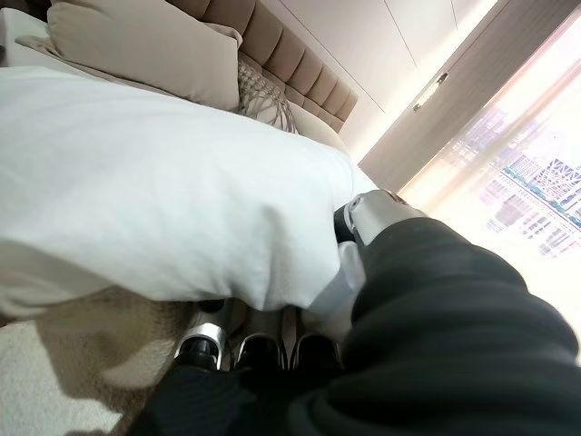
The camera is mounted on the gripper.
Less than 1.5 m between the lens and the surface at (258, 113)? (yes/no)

yes

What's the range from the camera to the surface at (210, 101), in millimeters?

964

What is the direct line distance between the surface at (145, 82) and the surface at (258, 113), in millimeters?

411

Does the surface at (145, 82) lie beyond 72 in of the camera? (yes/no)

no

